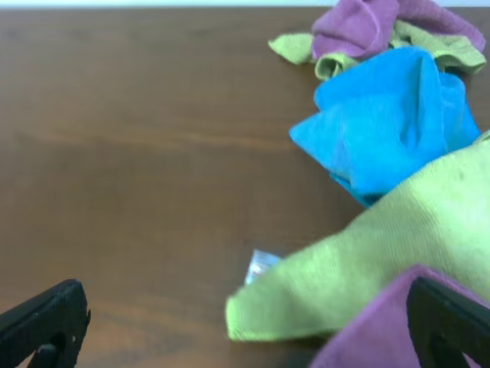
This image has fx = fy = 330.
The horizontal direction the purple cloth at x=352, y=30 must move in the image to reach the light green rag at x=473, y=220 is right.
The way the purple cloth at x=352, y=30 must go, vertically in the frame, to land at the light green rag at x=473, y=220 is down.
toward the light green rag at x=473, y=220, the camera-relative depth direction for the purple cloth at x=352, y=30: closer
